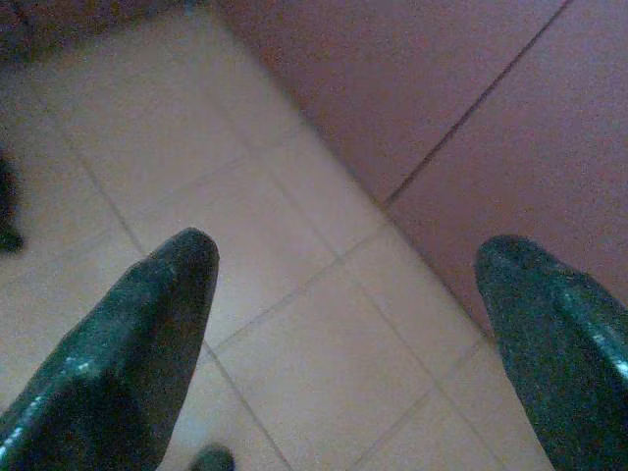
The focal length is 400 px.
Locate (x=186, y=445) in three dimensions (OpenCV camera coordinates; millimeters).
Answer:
(-202, 346, 633)

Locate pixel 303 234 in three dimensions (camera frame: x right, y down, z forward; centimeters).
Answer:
(-1.9, 0.9, 79.8)

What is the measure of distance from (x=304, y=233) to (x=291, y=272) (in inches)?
3.36

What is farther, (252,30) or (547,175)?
(252,30)

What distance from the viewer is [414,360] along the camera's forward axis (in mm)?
741

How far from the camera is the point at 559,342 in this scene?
6.7cm

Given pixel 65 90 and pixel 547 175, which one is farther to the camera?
pixel 65 90

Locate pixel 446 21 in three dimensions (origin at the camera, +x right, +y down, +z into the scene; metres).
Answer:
(0.154, -0.240, 0.456)

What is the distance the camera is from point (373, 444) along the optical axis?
0.676m

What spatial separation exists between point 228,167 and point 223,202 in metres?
0.079

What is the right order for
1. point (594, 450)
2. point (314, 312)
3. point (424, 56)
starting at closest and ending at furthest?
point (594, 450) < point (424, 56) < point (314, 312)

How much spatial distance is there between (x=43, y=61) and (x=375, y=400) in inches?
37.90

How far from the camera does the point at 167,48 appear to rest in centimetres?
88.9

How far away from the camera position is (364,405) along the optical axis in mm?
697

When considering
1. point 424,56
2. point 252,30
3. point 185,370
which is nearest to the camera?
point 185,370

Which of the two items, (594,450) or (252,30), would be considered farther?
(252,30)

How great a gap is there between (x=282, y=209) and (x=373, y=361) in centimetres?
34.1

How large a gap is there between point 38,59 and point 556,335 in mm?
1069

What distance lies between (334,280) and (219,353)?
25.0 cm

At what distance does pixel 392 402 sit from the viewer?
70.7 cm

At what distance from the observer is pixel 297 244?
78.8 centimetres

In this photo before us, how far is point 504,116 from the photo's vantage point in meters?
0.465

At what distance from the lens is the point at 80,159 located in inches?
30.84
